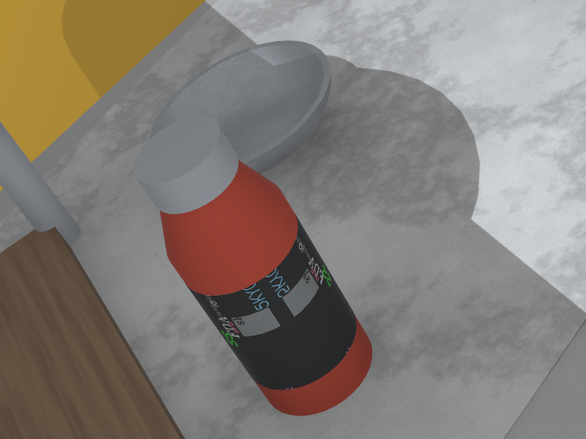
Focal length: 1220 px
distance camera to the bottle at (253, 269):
15.0 inches.
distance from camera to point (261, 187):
15.1 inches.
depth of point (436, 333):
16.8 inches.
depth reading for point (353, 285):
18.2 inches.
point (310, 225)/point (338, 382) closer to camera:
Point (338, 382).
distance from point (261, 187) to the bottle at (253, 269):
1.0 inches.
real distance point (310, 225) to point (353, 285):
1.8 inches.
